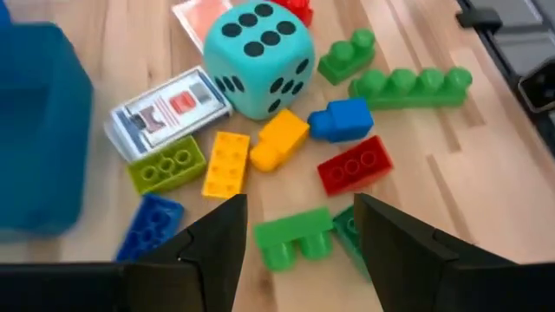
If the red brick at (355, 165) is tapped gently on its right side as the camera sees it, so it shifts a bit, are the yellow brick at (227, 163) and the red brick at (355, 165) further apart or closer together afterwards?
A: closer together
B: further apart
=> A
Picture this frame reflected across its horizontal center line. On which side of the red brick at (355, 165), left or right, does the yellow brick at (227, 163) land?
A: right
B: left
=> B
